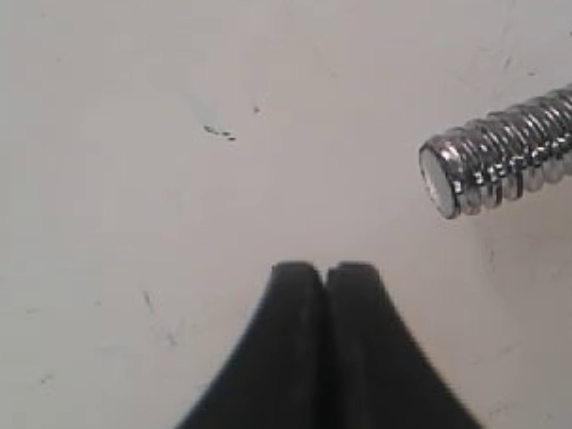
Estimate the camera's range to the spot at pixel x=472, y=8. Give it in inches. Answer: 13.9 in
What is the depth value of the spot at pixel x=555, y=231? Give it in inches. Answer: 11.1 in
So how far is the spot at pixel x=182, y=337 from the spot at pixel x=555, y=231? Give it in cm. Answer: 11.5 cm
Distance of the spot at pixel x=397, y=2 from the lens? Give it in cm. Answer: 36.0 cm
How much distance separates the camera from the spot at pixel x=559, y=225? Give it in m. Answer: 0.284 m
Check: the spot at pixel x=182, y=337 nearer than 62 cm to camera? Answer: yep
